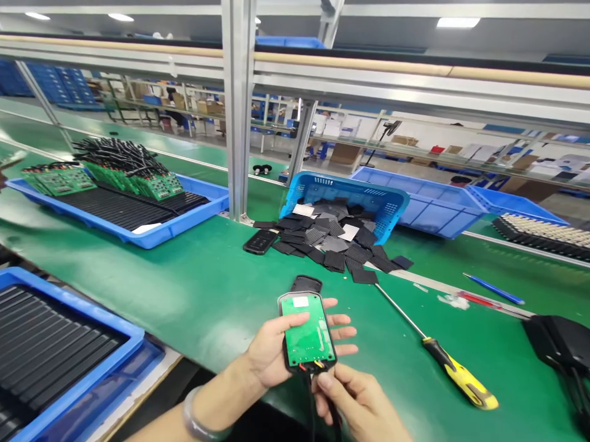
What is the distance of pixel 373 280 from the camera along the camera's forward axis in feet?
1.65

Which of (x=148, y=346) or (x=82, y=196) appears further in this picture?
(x=82, y=196)

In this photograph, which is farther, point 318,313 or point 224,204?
point 224,204

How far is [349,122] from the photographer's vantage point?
11.047 feet

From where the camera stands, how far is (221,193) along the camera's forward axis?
709 mm

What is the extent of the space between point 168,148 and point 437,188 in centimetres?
577.3

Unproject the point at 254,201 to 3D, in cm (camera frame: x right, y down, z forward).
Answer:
(-17.2, -10.9, 81.8)

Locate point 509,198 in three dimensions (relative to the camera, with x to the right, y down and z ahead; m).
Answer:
(1.451, -0.201, 1.401)

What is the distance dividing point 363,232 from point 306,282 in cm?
30.9

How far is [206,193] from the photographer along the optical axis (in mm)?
728

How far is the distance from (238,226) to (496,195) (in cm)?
174.3

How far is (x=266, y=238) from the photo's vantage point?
558 millimetres

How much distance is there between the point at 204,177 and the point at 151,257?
0.70 m

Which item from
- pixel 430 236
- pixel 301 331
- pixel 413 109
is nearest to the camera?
pixel 301 331

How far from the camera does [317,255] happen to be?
53.6 centimetres

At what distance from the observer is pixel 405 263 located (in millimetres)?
592

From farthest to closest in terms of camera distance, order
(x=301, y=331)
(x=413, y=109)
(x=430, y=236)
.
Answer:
(x=430, y=236)
(x=413, y=109)
(x=301, y=331)

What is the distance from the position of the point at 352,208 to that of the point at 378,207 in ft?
0.28

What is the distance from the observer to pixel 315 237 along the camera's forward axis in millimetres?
586

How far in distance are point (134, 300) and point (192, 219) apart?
27.9 cm

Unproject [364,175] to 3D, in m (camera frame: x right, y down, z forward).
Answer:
(0.353, -0.308, 1.018)

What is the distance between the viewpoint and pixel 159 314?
1.141 ft
